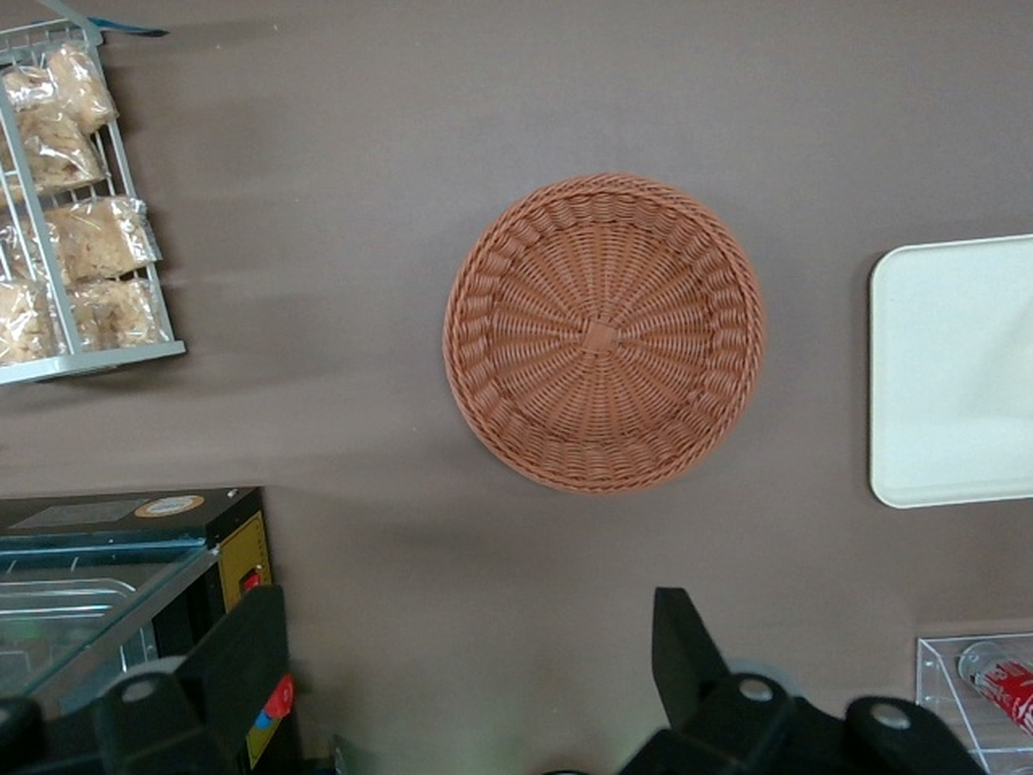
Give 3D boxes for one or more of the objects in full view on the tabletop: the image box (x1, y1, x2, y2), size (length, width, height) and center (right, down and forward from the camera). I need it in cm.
brown wicker basket: [444, 174, 763, 494], [28.7, 28.3, 5.9], [8.0, -4.7, 60.3] cm

